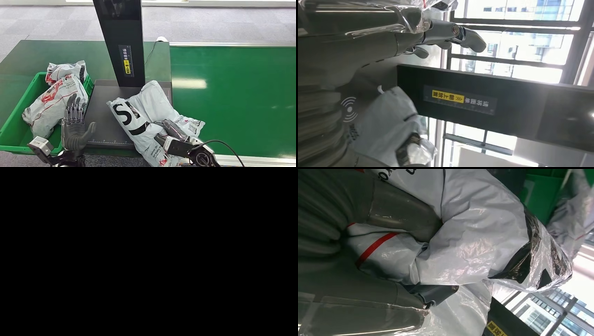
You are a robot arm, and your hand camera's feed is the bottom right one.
(1) What's the range from the camera to the surface at [519, 323]? Report lengths in cm. Digits only.
Solution: 33.6
(2) What's the range from the camera to the surface at [520, 324]? Report lengths in cm. Digits only.
Solution: 33.4
